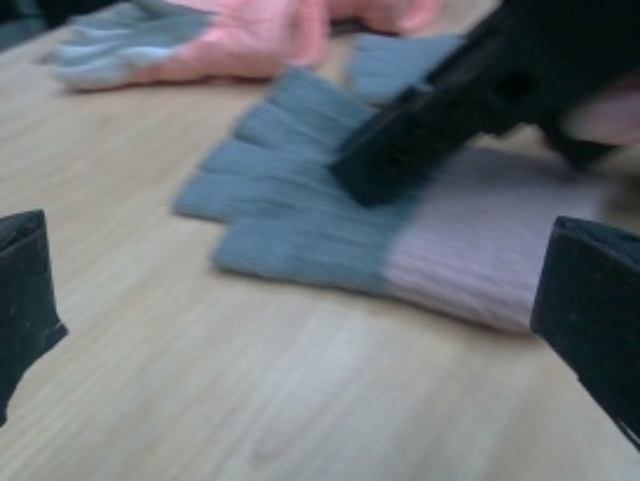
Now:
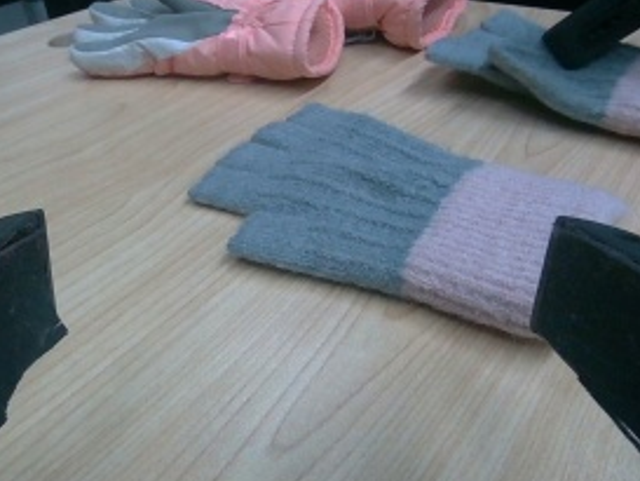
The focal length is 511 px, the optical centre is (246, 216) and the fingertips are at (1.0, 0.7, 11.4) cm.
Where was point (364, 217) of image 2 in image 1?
[345, 215]
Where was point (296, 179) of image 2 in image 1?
[277, 181]
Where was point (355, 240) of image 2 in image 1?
[336, 241]
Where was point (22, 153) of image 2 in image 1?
[11, 175]
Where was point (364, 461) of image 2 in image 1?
[350, 466]
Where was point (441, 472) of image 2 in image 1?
[428, 471]
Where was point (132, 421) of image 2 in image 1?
[117, 438]
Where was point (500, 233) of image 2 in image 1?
[483, 224]
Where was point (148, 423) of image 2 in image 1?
[133, 439]
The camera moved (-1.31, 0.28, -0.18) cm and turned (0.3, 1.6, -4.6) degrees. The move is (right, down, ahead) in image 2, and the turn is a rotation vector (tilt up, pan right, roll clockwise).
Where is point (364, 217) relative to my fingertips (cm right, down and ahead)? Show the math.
In image 1: (345, 215)
Lens distortion: small
Without the rotation = (345, 215) rotated by (-0.3, -1.6, 4.6) degrees = (330, 225)
Disparity in x = 330 - 364 = -34 px
Pixels from centre = 330 - 246 = 84 px
Depth = (focal length * move right - pixels from centre * move ahead) / disparity = (511 * (-1.31) - 84 * (-0.18)) / (-34) = (-669.41 - (-15.12)) / (-34) = -654.29 / (-34) = 19.2 cm
Right of the camera = (x - centre x) * depth / focal length = (364 - 246) * 19.2 / 511 = 4.4 cm
Down from the camera = (y - centre y) * depth / focal length = (217 - 216) * 19.2 / 511 = 0.0 cm
Offset = (right, down, depth) - fingertips = (4.4, 0.0, 19.2) - (1.0, 0.7, 11.4) = (3.4, -0.7, 7.8) cm
Between the fingers? no
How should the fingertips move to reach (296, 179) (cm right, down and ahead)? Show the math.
In image 1: (277, 181)
Lens distortion: small
Without the rotation = (277, 181) rotated by (-0.3, -1.6, 4.6) degrees = (265, 186)
Disparity in x = 265 - 296 = -31 px
Pixels from centre = 265 - 246 = 19 px
Depth = (focal length * move right - pixels from centre * move ahead) / disparity = (511 * (-1.31) - 19 * (-0.18)) / (-31) = (-669.41 - (-3.42)) / (-31) = -665.99 / (-31) = 21.5 cm
Right of the camera = (x - centre x) * depth / focal length = (296 - 246) * 21.5 / 511 = 2.1 cm
Down from the camera = (y - centre y) * depth / focal length = (179 - 216) * 21.5 / 511 = -1.6 cm
Offset = (right, down, depth) - fingertips = (2.1, -1.6, 21.5) - (1.0, 0.7, 11.4) = (1.1, -2.3, 10.1) cm
Between the fingers? no
